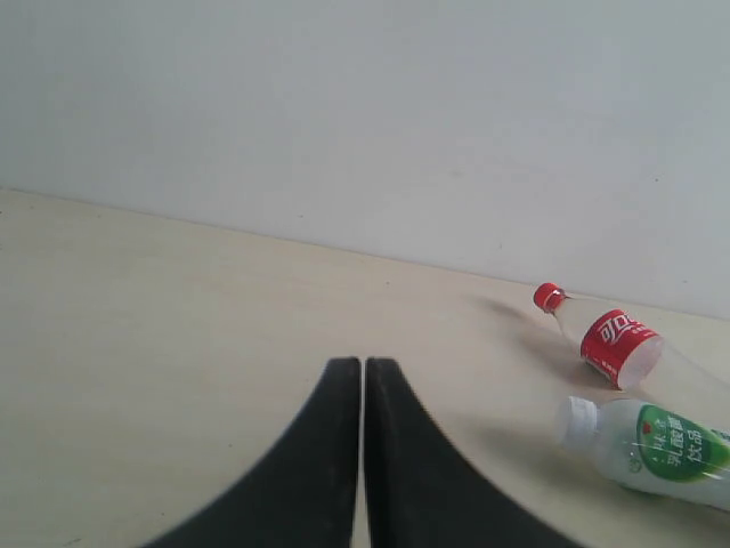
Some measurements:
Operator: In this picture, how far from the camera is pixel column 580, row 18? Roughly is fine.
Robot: Pixel column 580, row 18 lies at roughly 58 centimeters from the camera.
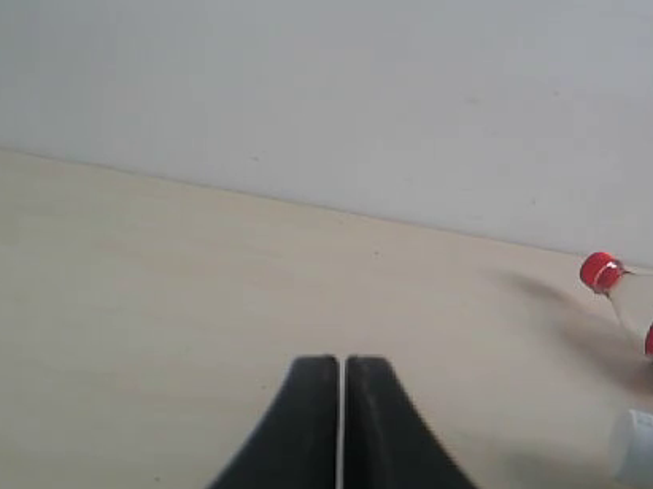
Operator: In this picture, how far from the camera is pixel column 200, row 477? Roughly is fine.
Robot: Pixel column 200, row 477 lies at roughly 40 centimeters from the camera.
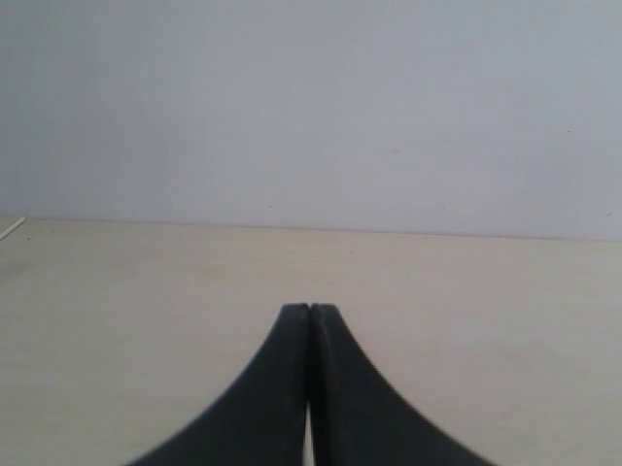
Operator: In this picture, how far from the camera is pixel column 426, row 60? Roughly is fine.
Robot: Pixel column 426, row 60 lies at roughly 61 centimeters from the camera.
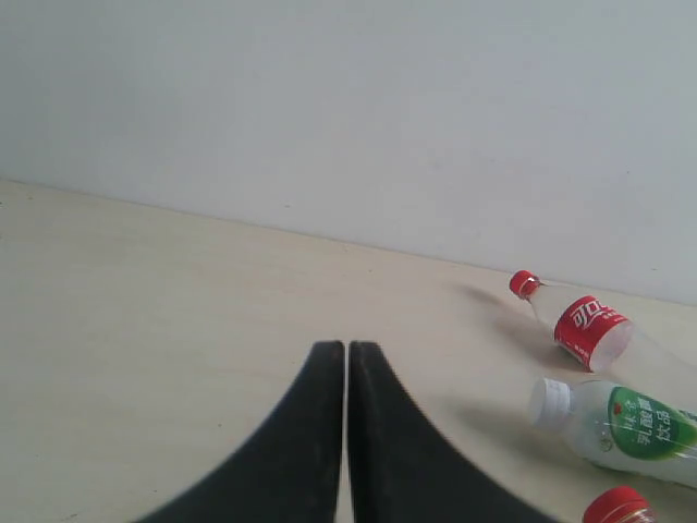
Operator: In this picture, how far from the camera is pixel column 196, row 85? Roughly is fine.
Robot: Pixel column 196, row 85 lies at roughly 61 centimeters from the camera.
